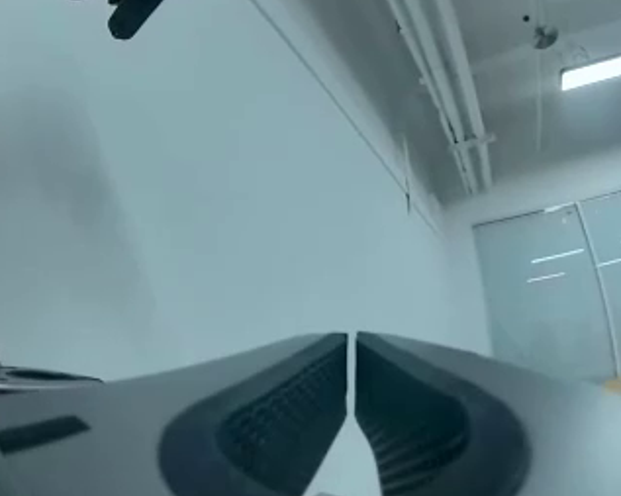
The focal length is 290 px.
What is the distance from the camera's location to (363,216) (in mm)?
1193

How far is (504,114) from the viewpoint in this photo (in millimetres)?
2446

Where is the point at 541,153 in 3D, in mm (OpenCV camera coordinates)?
(2294, -861, 2295)

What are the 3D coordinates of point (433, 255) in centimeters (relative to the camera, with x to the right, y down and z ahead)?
(93.6, 8.1, 214.7)

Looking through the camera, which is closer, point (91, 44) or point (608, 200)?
point (91, 44)

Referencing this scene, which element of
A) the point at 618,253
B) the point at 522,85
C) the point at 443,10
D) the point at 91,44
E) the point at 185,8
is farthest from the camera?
the point at 522,85

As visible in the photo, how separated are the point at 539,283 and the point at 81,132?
9.749ft

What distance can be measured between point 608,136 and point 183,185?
11.523 feet

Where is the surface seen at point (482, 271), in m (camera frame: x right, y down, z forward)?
(1.570, 0.265, 2.468)

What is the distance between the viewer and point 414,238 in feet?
5.795

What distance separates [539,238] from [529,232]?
105mm

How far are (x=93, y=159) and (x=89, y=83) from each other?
132 millimetres

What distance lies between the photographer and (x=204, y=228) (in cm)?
57.0

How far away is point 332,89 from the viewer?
110.8cm

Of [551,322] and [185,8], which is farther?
[551,322]

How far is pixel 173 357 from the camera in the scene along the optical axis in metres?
0.485

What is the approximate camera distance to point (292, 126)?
2.811 ft

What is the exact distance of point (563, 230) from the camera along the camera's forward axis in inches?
82.36

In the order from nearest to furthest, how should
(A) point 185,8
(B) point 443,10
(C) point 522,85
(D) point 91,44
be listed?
(D) point 91,44
(A) point 185,8
(B) point 443,10
(C) point 522,85

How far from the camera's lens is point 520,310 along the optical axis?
2208 mm

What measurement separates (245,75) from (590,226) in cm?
293.1

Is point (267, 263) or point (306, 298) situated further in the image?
point (306, 298)

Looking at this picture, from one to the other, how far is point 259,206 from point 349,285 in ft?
1.494
